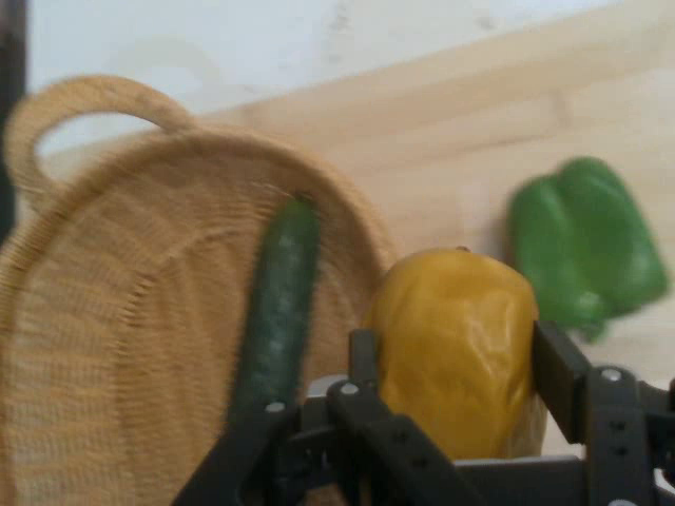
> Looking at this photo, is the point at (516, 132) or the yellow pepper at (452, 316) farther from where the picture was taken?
Farther: the point at (516, 132)
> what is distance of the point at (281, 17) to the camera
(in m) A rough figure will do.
The depth is 0.44 m.
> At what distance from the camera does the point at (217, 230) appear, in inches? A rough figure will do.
Its depth is about 16 in.
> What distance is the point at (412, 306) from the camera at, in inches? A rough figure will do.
It's roughly 7 in from the lens.
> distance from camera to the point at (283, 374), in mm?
It's about 341 mm away.
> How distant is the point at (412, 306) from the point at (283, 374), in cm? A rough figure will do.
About 18 cm apart.
